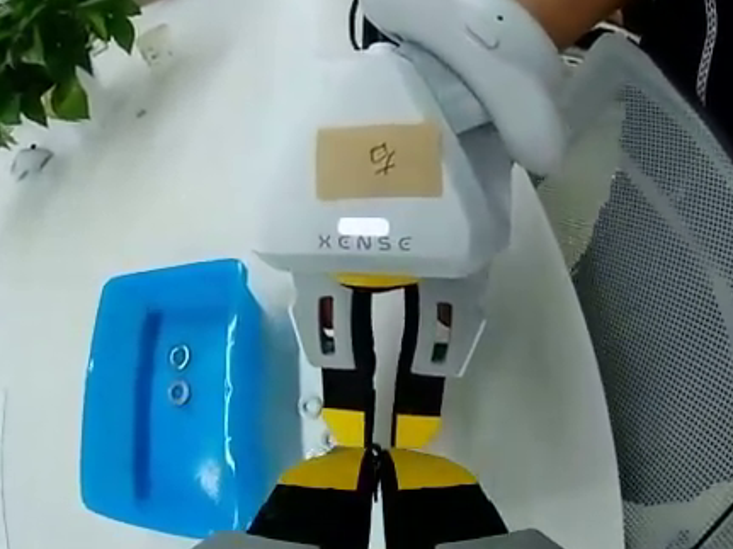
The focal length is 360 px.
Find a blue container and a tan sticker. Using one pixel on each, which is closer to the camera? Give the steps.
Blue container: pixel (181, 459), depth ≈ 20.0 cm
Tan sticker: pixel (385, 158), depth ≈ 6.8 cm
Compare the depths: 6.8 < 20.0
Answer: tan sticker
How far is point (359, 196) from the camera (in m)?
0.069
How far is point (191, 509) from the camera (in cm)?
18.1
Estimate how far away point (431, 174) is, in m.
0.067
